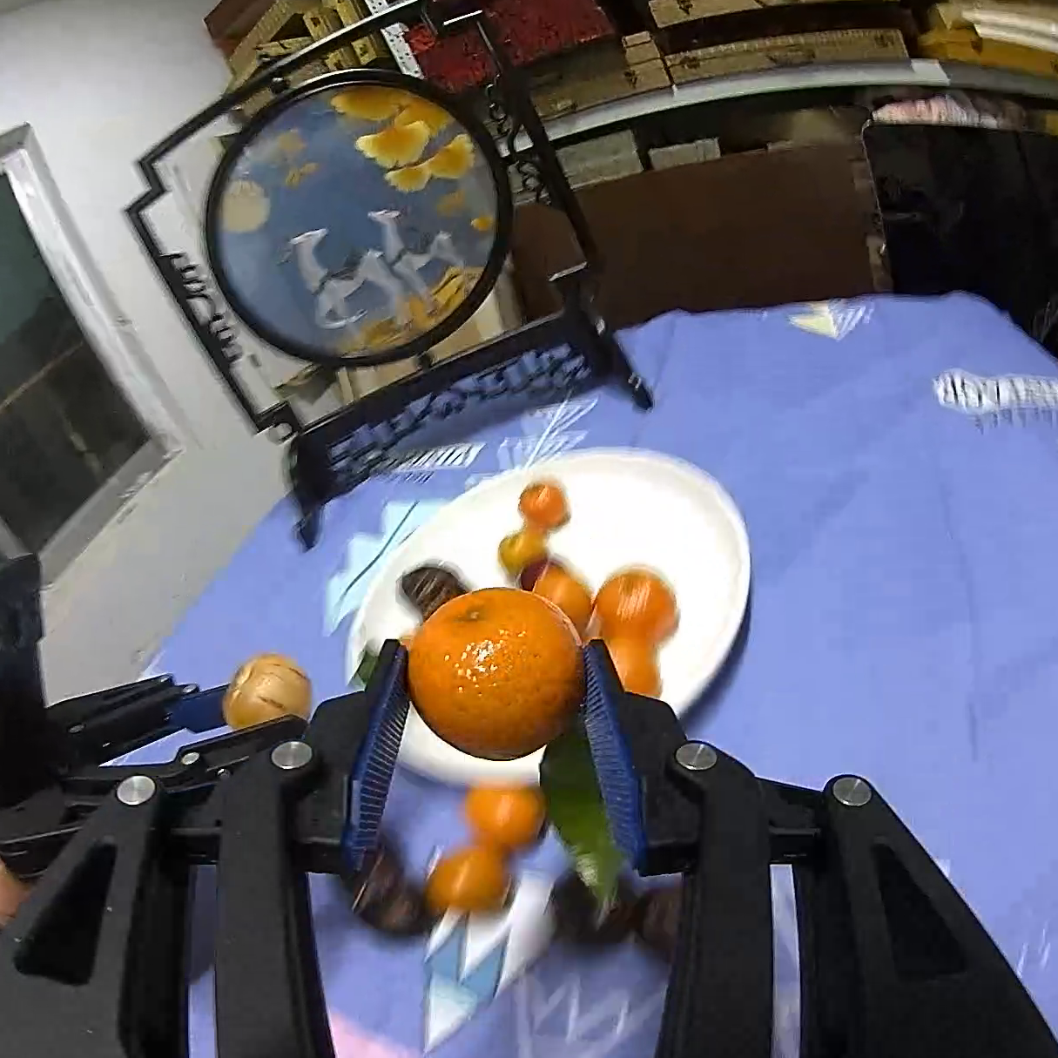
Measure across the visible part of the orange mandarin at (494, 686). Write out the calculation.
Actual span ≈ 3.9 cm
Edges: (491, 588), (497, 759)
Span in the image = √((497 - 491)² + (759 - 588)²) = 171 px
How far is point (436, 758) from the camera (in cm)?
25.0
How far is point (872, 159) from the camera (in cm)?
65.0
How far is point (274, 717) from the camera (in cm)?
18.3
